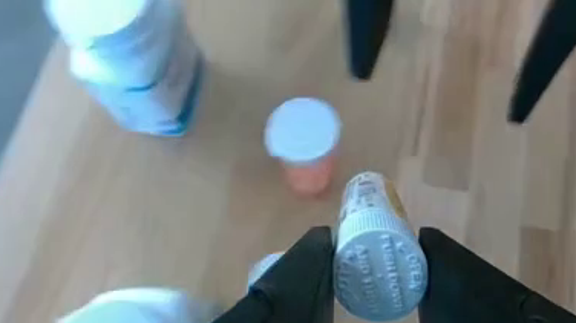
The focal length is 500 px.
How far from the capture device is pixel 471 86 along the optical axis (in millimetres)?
417

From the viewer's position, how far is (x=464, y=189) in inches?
15.30

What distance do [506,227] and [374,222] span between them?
32.3cm

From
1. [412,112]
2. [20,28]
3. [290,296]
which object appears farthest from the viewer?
[20,28]

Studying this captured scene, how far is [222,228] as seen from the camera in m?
0.24

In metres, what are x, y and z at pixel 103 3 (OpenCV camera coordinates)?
(-0.068, -0.059, 0.193)

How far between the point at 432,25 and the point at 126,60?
1.043 ft

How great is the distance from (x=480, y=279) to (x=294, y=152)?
12.1 cm

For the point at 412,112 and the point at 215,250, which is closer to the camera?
the point at 215,250

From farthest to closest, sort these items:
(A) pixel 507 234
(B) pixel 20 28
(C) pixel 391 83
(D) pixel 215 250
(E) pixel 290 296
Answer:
(B) pixel 20 28, (A) pixel 507 234, (C) pixel 391 83, (D) pixel 215 250, (E) pixel 290 296

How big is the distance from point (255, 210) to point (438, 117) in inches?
8.92

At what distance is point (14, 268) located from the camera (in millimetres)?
247

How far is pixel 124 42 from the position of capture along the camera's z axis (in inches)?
7.72

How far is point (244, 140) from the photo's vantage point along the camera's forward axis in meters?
0.26

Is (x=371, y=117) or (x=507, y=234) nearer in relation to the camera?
(x=371, y=117)

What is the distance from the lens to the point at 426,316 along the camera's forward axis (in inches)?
3.57

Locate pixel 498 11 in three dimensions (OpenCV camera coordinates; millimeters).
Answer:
(194, -138, 439)

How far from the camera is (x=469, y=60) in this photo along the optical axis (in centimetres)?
42.5

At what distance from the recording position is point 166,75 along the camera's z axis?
0.22 m

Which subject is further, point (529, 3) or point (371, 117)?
point (529, 3)

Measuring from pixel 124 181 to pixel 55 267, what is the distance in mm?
51

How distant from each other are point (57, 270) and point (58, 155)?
0.06 meters

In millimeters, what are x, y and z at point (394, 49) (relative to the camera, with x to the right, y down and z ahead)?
(59, -61, 269)
